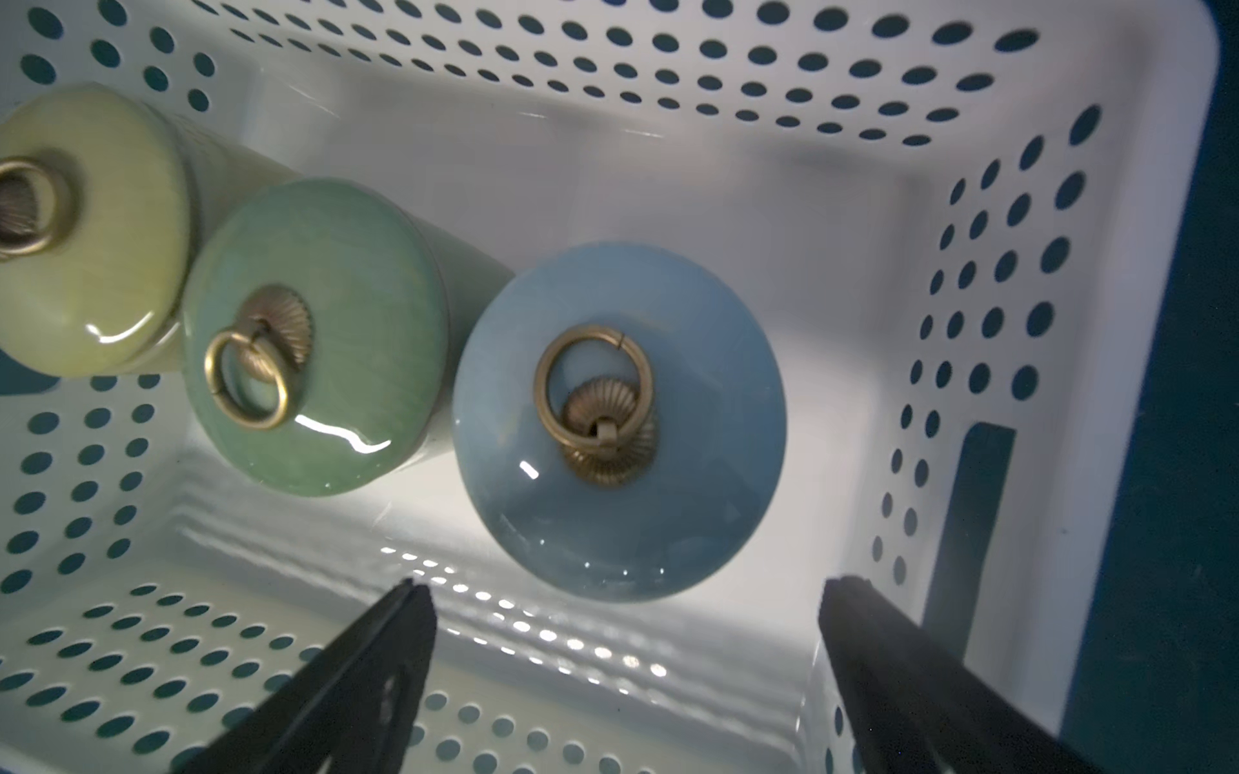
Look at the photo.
In reality, the pale blue tea canister is 0.077 meters wide.
Of the pale blue tea canister and the white basket, the one in front from the camera's view is the pale blue tea canister.
Measured in 3D, the distance from the white basket at <690, 681> to the pale blue tea canister at <621, 412> is 0.157 meters.
